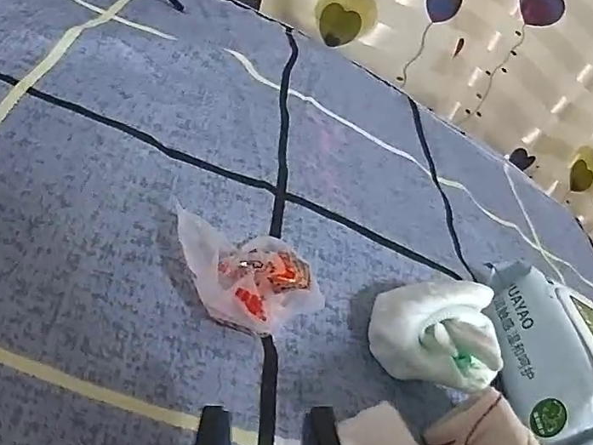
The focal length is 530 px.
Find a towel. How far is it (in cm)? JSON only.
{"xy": [427, 331], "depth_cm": 25.1}
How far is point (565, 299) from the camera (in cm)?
30.1
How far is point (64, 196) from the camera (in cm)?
22.8
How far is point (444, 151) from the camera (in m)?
0.520
